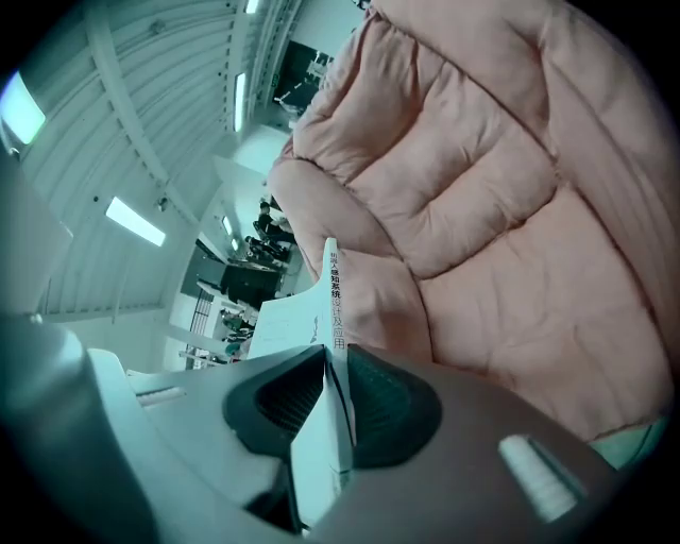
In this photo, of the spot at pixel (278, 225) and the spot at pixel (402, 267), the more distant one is the spot at pixel (278, 225).
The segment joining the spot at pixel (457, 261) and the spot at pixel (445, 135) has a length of 245 millimetres.
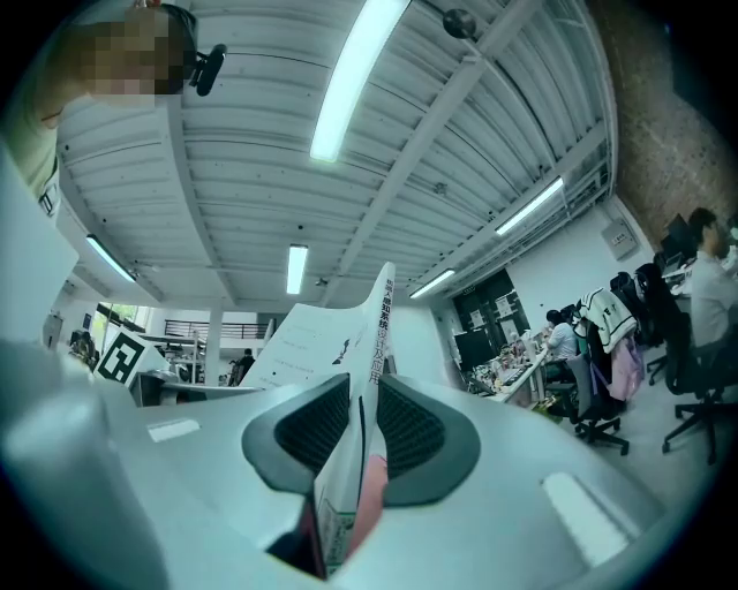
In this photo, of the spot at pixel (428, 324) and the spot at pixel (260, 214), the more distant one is the spot at pixel (428, 324).
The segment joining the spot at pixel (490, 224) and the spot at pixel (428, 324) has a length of 2562 millimetres.
